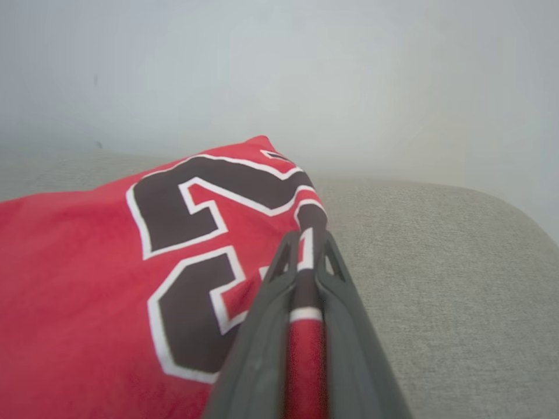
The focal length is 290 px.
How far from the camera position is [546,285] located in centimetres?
19.0

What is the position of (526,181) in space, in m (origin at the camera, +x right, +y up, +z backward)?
(0.371, 0.044, -0.378)

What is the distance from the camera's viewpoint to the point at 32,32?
0.325 metres

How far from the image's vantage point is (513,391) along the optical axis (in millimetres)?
129

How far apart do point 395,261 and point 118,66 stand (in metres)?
0.354

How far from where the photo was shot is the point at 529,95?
30.4 centimetres

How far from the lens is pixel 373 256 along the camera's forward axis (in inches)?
7.68

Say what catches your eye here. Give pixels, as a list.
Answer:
- garment [60,280]

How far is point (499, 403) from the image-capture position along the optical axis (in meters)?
0.125

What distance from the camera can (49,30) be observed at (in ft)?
1.056

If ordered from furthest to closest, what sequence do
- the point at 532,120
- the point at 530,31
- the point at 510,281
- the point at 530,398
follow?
the point at 532,120, the point at 530,31, the point at 510,281, the point at 530,398

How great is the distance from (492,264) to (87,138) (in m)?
0.479

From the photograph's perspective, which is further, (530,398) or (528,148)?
(528,148)

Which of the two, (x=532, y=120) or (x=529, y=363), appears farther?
(x=532, y=120)

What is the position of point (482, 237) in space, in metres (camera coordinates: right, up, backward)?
(0.179, -0.024, -0.226)

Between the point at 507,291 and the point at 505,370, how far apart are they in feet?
0.216

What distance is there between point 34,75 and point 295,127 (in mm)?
301

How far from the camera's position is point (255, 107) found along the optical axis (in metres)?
0.353
